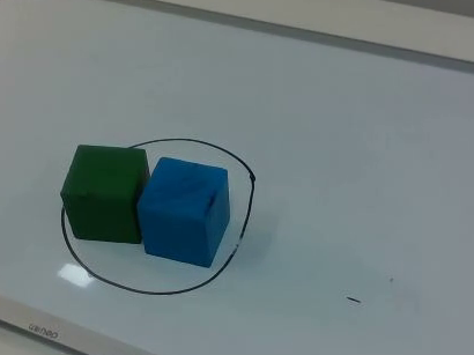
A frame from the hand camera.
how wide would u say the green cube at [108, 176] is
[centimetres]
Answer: Approximately 5.3 cm.
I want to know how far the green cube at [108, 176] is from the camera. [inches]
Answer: It's about 19.0 in away.
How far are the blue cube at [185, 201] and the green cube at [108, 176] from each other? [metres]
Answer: About 0.062 m, straight-line.
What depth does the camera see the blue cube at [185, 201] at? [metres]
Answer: Depth: 0.459 m.
